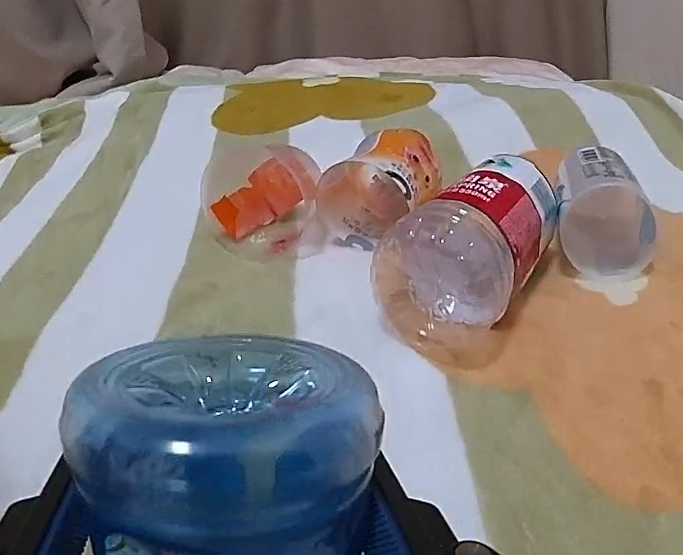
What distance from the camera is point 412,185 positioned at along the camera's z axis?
28.7cm

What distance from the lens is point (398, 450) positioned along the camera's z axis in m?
0.161

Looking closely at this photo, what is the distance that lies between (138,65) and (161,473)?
29.27 inches

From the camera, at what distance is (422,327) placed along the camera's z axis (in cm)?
21.7

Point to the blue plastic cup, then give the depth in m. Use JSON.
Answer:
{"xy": [219, 530], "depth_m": 0.071}

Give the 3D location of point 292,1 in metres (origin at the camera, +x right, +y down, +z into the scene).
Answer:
(-0.059, -0.488, 0.790)

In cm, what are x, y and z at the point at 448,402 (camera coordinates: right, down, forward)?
(4.1, 4.4, 17.9)

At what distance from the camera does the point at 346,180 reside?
0.295m

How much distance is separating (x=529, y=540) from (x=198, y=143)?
0.398m

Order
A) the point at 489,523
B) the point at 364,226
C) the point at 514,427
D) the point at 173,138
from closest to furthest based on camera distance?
the point at 489,523 → the point at 514,427 → the point at 364,226 → the point at 173,138

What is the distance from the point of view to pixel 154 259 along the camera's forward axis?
0.947ft

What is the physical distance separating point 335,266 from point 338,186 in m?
0.054

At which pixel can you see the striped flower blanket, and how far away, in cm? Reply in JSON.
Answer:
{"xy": [23, 226], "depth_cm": 33.9}

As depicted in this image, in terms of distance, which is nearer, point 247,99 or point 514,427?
point 514,427

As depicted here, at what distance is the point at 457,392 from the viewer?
18.4 centimetres

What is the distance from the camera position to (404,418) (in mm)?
173

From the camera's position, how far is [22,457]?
6.55 inches

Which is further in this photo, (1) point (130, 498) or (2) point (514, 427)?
(2) point (514, 427)

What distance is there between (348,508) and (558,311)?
0.557 feet
